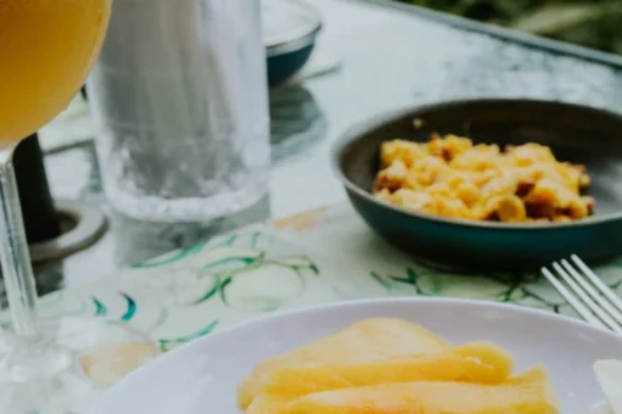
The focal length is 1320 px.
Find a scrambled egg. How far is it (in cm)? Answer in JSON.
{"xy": [483, 181], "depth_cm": 66.6}
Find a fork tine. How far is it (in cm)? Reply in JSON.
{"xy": [604, 302], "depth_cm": 57.4}
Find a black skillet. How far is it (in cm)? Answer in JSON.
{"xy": [573, 137], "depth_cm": 72.5}
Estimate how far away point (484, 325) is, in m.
0.543
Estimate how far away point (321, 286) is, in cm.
61.8
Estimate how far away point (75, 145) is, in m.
0.799
